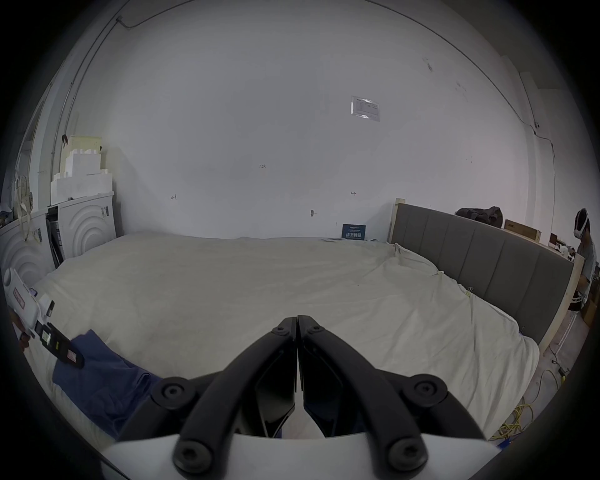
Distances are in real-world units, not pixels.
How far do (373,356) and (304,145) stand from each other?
1123 millimetres

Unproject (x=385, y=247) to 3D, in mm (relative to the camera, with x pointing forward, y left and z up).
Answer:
(1014, -525, -46)

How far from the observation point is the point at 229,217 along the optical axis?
1111mm

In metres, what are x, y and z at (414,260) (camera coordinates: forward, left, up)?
(0.791, -0.589, -0.101)

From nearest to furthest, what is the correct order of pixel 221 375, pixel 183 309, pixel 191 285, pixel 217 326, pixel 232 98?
pixel 221 375, pixel 217 326, pixel 183 309, pixel 191 285, pixel 232 98

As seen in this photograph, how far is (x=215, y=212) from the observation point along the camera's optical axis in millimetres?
1091

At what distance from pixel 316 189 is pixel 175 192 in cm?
98.3

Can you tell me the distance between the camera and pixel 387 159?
1.098 m

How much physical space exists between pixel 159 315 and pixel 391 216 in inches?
56.23

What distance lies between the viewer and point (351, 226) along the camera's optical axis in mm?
1218

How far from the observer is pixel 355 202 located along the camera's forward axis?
1.173 m

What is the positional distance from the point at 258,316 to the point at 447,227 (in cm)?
87.6

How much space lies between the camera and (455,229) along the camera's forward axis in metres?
0.603

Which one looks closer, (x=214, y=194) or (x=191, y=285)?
(x=191, y=285)

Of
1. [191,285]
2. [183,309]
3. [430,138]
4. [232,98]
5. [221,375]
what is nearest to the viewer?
[221,375]

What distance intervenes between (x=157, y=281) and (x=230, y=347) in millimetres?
405

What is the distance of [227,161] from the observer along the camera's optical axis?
1004 millimetres

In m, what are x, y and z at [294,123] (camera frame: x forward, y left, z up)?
(0.977, 0.036, 0.747)

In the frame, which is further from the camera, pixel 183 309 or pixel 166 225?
pixel 166 225

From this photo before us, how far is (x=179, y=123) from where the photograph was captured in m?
0.868

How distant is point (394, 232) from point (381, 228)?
0.144 metres

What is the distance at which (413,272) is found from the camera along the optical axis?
0.689 metres

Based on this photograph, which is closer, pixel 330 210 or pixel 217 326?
pixel 217 326
